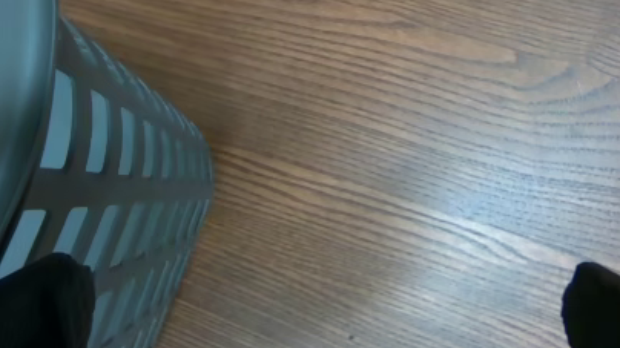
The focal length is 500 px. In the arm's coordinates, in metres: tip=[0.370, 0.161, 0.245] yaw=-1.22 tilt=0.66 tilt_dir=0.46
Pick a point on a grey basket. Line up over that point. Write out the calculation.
Grey basket: pixel (17, 155)
Where the gripper would land: (354, 229)
Offset right in the picture ≈ -0.047 m
Offset up in the picture ≈ 0.023 m
Picture right, in the arm's axes = (cos(yaw), sin(yaw)) = (cos(-1.22), sin(-1.22)) = (0.344, -0.939)
Picture up, in the arm's axes = (-sin(yaw), cos(yaw)) = (0.939, 0.344)
Move = offset right × picture right + offset up × picture up = -0.047 × (0.344, -0.939) + 0.023 × (0.939, 0.344) = (0.005, 0.052) m
Target = tip + move = (0.370, 0.161) + (0.005, 0.052) = (0.375, 0.213) m
Distance to move = √(0.005² + 0.052²) = 0.052 m
Already lined up (within 0.02 m)? 0.052 ≥ 0.02, so no
